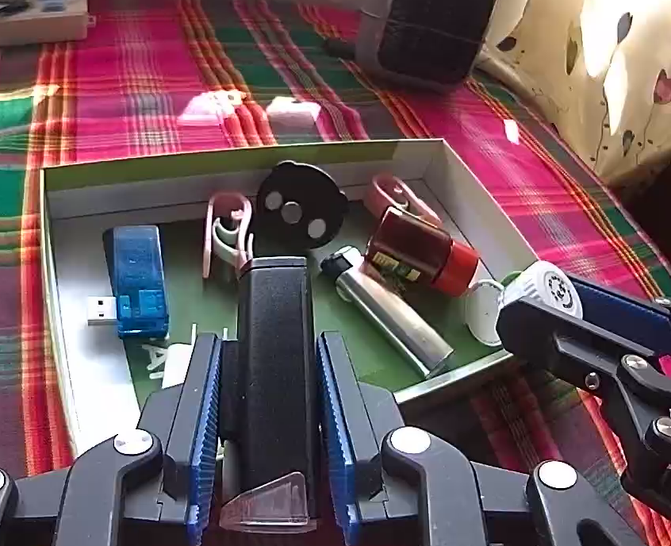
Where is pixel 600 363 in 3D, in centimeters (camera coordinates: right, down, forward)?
(7.5, 2.7, 12.2)

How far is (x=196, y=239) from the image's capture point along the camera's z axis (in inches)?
9.27

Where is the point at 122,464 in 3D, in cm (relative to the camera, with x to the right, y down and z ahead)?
(-3.4, 3.3, 7.1)

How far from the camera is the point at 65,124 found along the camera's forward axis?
0.258 m

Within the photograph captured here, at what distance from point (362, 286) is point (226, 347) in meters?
0.129

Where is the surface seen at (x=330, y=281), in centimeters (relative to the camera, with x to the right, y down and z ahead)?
(-0.3, 0.4, 24.6)

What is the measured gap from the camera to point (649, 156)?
0.566 meters

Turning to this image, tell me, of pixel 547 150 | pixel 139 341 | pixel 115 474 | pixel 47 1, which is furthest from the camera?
pixel 547 150

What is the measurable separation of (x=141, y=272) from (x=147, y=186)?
0.176 feet

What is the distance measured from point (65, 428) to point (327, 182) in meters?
0.167

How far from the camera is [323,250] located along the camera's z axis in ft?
0.846

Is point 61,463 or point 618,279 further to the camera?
point 618,279

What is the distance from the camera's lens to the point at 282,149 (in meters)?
0.250

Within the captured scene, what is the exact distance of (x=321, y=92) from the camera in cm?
37.5

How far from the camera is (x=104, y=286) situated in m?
0.201

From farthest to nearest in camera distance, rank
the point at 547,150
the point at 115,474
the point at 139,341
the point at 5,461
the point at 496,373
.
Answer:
1. the point at 547,150
2. the point at 496,373
3. the point at 139,341
4. the point at 5,461
5. the point at 115,474

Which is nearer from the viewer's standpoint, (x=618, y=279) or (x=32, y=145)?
(x=32, y=145)

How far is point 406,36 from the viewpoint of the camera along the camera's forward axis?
0.379m

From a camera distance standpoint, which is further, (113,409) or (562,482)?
(113,409)

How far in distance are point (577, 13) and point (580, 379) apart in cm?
60.3

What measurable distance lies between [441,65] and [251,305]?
1.202 ft

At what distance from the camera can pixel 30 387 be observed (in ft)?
0.532

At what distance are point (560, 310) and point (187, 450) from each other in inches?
4.46
